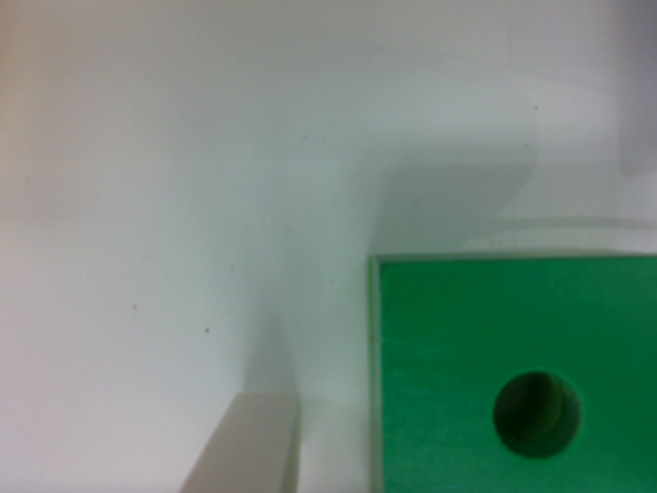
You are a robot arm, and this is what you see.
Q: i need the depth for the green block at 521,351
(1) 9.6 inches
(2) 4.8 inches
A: 2
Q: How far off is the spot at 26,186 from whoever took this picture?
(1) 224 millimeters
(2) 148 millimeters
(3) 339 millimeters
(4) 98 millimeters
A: 2
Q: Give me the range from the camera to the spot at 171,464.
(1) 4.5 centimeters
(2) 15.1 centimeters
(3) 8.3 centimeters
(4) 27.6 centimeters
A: 2
